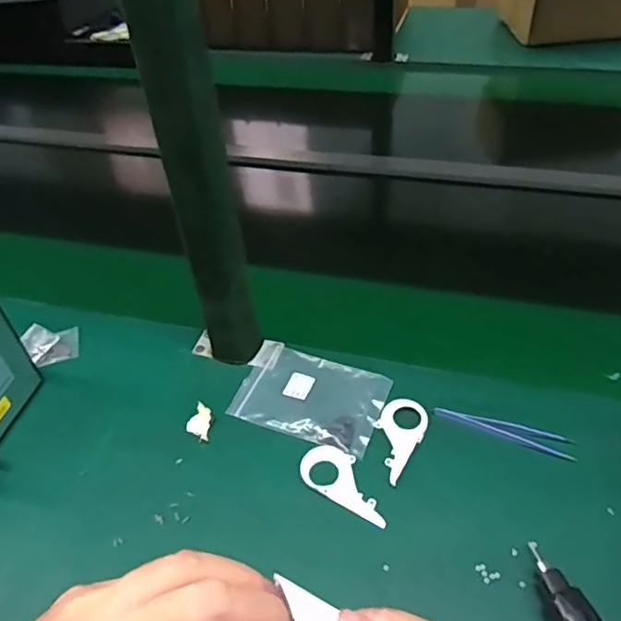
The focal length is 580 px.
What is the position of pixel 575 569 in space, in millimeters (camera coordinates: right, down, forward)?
(216, 211, 472)

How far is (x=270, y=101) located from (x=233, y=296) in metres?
0.90

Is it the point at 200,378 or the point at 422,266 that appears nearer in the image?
the point at 200,378

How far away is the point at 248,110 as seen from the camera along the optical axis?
1352 millimetres

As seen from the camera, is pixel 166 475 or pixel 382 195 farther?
pixel 382 195

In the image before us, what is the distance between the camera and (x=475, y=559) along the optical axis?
481mm

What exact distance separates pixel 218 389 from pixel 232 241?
173 millimetres

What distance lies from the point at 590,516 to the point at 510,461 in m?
0.08

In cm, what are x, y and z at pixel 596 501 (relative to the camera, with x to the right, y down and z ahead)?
(25.0, 16.7, 50.5)

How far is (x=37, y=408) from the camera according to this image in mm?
629

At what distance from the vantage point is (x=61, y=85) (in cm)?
229.6

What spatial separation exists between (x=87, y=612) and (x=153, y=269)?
21.61 inches

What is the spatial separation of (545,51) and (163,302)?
1.19 metres

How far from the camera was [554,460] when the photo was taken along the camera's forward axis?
21.22 inches

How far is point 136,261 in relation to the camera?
0.74 meters

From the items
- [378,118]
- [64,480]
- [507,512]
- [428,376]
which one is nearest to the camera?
[507,512]

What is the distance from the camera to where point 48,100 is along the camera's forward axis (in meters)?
2.31

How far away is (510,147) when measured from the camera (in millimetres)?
1455

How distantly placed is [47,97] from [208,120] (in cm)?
220.2

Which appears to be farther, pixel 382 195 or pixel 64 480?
pixel 382 195

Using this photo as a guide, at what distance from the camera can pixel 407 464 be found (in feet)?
1.78

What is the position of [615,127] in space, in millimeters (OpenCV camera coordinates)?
(728, -436, 1367)

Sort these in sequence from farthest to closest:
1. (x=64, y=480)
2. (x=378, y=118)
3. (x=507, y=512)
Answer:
(x=378, y=118)
(x=64, y=480)
(x=507, y=512)
